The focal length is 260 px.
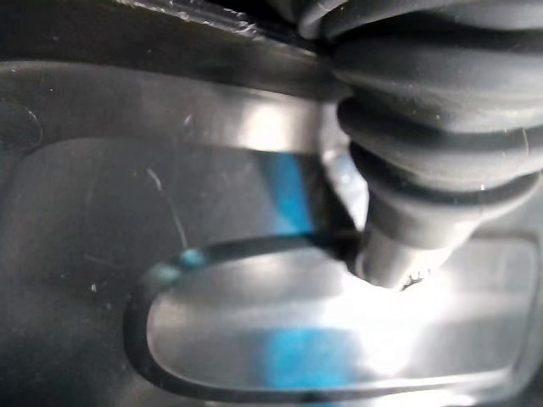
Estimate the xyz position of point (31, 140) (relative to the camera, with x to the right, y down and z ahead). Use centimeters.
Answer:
(-9.1, -2.6, 9.4)

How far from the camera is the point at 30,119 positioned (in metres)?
0.093

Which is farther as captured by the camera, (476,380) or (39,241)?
(476,380)

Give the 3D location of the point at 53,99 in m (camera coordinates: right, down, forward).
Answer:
(-0.082, -0.041, 0.094)

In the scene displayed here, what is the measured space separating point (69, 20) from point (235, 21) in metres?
0.052

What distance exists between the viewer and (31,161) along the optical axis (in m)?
0.096

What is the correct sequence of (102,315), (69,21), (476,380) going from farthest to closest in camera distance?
(476,380), (102,315), (69,21)

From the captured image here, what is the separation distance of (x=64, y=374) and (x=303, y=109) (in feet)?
0.482

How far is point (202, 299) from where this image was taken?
0.372 feet

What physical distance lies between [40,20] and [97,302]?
0.100 meters

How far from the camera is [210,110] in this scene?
0.096 metres

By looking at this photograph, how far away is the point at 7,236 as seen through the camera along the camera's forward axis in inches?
3.81

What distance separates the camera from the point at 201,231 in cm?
10.3

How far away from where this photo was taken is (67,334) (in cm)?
10.6

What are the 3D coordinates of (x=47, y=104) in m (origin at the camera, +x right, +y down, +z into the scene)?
(-0.085, -0.039, 0.094)

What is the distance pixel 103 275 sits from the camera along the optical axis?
106 millimetres

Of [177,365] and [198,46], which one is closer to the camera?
[198,46]

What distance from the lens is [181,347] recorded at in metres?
0.116

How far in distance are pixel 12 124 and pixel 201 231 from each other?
77 millimetres

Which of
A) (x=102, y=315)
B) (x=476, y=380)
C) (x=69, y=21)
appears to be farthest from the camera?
(x=476, y=380)

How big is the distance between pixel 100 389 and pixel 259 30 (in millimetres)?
150

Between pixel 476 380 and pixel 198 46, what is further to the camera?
pixel 476 380
